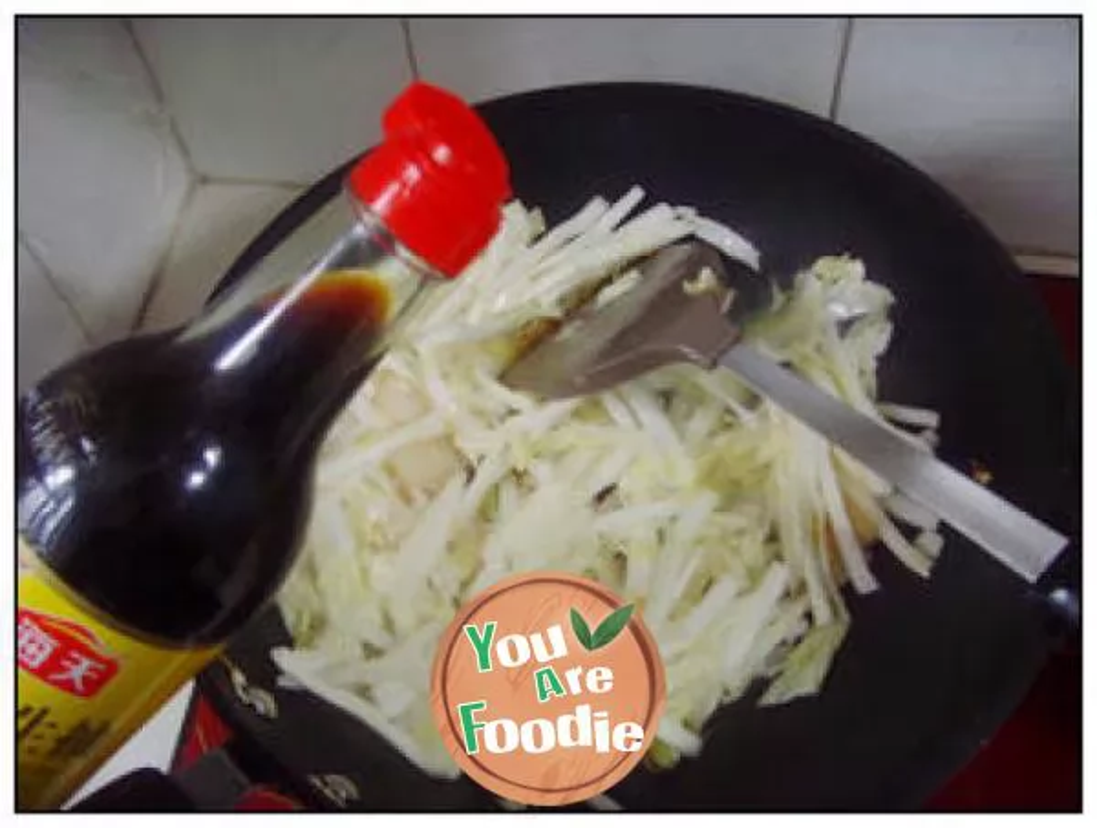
**Question:** Could you check if the black wok at (933, 362) is closer to the camera than 20 inches?
**Answer:** no

**Question:** the camera and the metal spatula less than 13 inches apart?
**Answer:** no

**Question:** What's the range from the camera to the spot at pixel (754, 222)? (in inches)
**Answer:** 26.8

**Question:** Distance of the cabbage stir fry in wok at (596, 485) from camera < 50 inches?
**Answer:** yes

**Question:** Give the depth of the spot at pixel (706, 101) relative to the camera. (in inches)
**Answer:** 27.7

**Question:** how far is the metal spatula at (712, 342) from the cabbage stir fry in wok at (596, 485) in real life
(in inches)
**Answer:** 2.4

**Question:** From where this photo was taken, how far away is the spot at pixel (834, 521)? (in inches)
**Answer:** 25.5

